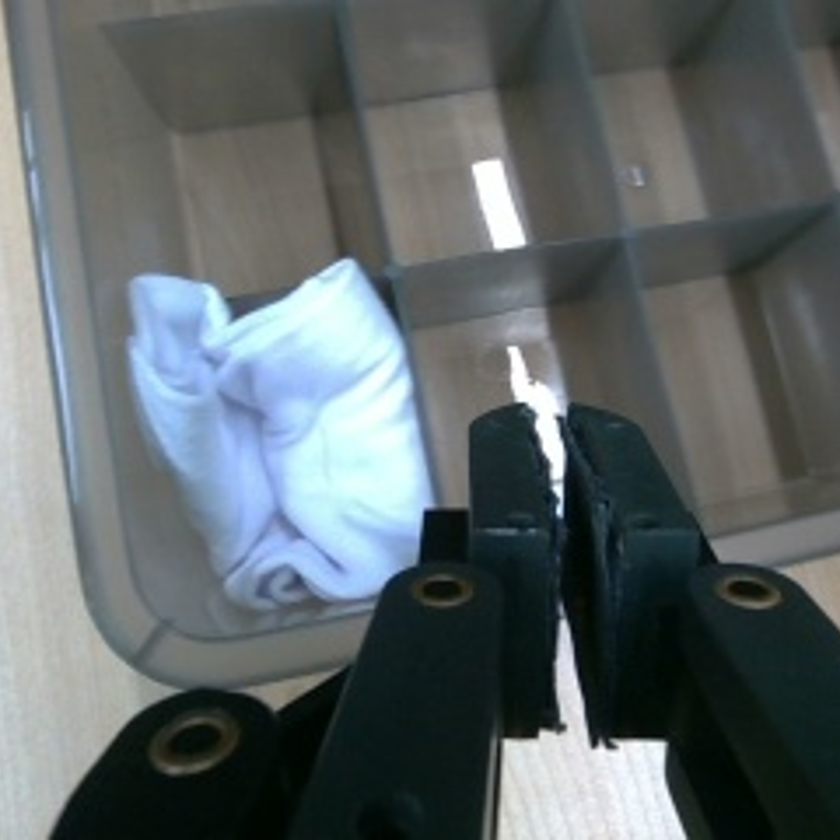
Quick check: width of the white cloth near column 274, row 449?
[A] 3.0 cm
[B] 5.7 cm
[B] 5.7 cm
Between the divided bin near column 71, row 351 and the white cloth near column 274, row 449, which is further from where the shot was taken?
[A] the white cloth
[B] the divided bin
[A] the white cloth
